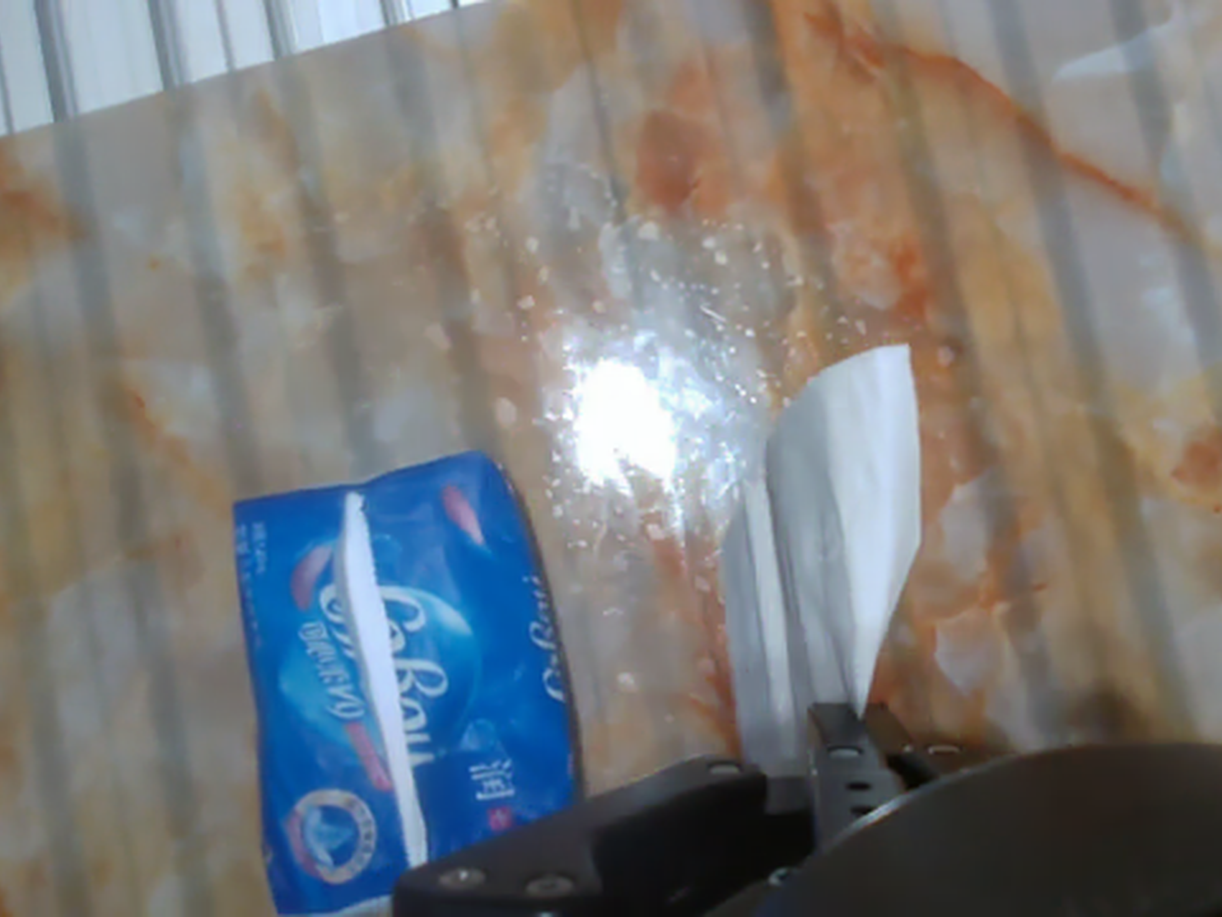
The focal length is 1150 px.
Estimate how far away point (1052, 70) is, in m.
0.44
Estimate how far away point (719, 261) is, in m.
0.44
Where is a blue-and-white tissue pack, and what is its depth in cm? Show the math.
Position in the image: (398, 620)
Endpoints: (257, 707), (562, 660)
Span in the image = √((562 - 257)² + (707 - 660)²) = 309 px
Real span ≈ 10.0 cm
Depth = focal length · real span / span in the image = 1150 · 10.0 / 309 = 37.2 cm
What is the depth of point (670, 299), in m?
0.44
